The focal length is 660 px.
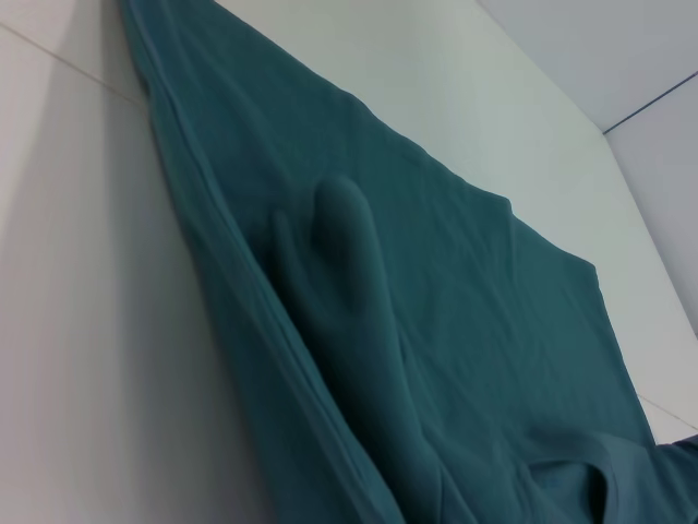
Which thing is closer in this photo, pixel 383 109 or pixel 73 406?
pixel 73 406

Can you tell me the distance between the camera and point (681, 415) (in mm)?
697

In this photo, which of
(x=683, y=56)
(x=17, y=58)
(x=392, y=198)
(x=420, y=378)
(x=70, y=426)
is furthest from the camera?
(x=683, y=56)

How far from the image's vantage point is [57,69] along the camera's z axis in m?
0.288

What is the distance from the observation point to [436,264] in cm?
45.5

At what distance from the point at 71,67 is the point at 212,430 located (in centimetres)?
17.1

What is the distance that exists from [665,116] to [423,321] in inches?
35.01

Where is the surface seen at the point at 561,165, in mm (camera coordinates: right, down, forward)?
(280, -130, 854)

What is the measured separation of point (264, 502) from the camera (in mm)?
253

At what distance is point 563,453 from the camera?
16.57 inches

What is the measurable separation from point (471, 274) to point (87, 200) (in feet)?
0.967

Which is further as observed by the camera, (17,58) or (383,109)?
(383,109)

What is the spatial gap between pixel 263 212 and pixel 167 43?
103 millimetres

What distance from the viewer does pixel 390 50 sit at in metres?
0.605

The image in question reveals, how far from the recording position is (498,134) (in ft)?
2.367

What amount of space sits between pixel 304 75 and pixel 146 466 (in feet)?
0.980

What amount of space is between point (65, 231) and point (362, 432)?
15.0 cm

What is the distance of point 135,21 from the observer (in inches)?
13.37

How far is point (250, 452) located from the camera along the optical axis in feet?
0.853

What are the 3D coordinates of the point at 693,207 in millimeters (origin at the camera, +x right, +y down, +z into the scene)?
(534, -90, 1022)

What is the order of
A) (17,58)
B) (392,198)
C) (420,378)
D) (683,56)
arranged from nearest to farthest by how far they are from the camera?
(17,58) → (420,378) → (392,198) → (683,56)

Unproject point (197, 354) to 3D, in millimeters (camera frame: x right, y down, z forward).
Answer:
(-57, 35, 265)

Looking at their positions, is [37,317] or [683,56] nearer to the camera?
[37,317]
